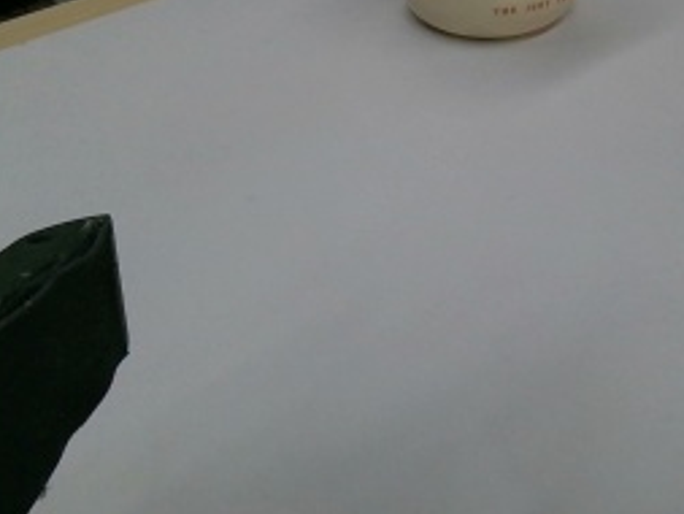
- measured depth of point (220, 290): 21.5 cm
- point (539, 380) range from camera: 17.9 cm
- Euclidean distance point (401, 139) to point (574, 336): 12.2 cm
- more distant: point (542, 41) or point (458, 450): Point (542, 41)
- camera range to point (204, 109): 29.8 cm
